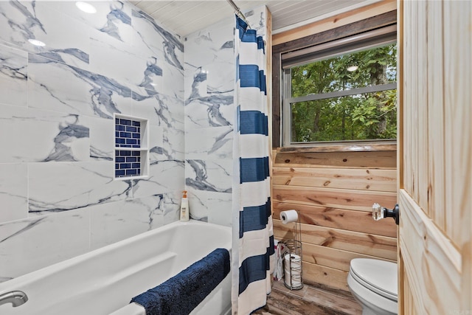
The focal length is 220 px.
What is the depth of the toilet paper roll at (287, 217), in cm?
177.3
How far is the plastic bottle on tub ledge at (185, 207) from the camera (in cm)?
217.2
